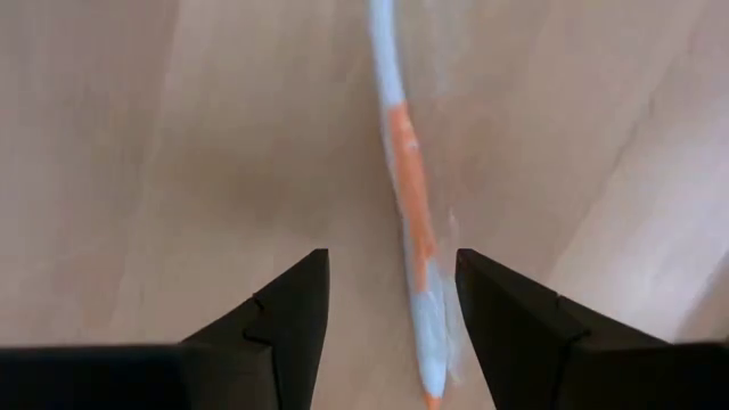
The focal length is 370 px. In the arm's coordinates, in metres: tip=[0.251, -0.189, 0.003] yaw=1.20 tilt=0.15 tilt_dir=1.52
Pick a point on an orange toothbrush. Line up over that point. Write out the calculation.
Orange toothbrush: at (409, 183)
Spot straight below the gripper: (387, 243)
Gap right in the image ≈ 0.006 m
Gap up in the image ≈ 0.021 m
Image right, in the arm's axes = (cos(yaw), sin(yaw)) = (cos(1.20), sin(1.20)) = (0.362, 0.932)
Image up, in the arm's axes = (-sin(yaw), cos(yaw)) = (-0.932, 0.362)
Move = gap right × image right + gap up × image up = 0.006 × (0.362, 0.932) + 0.021 × (-0.932, 0.362) = (-0.017, 0.013) m
New position = tip + move = (0.251, -0.189) + (-0.017, 0.013) = (0.234, -0.176) m
Distance to move = √((-0.017)² + 0.013²) = 0.021 m
Already lined up (within 0.02 m)? 0.021 ≥ 0.02, so no
